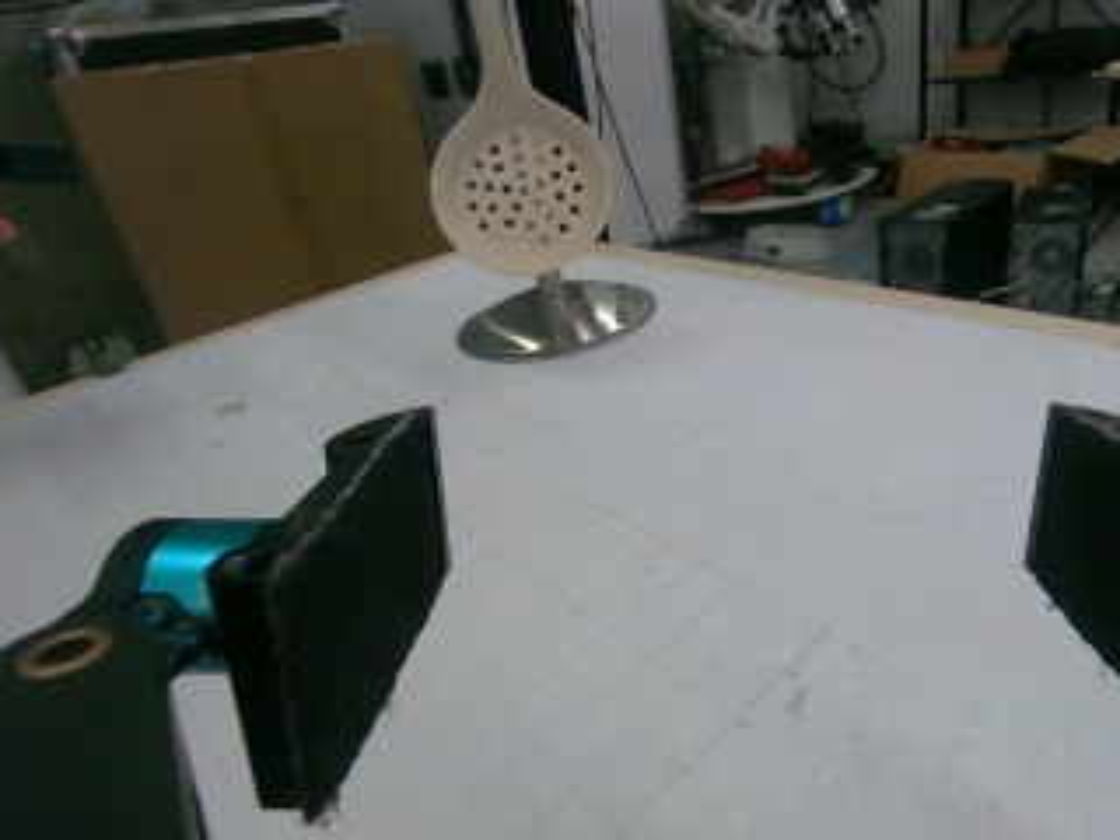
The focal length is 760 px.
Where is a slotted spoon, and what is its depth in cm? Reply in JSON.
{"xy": [519, 169], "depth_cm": 50.3}
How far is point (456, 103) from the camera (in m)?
2.297
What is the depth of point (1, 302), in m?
2.116
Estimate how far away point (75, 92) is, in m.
1.535
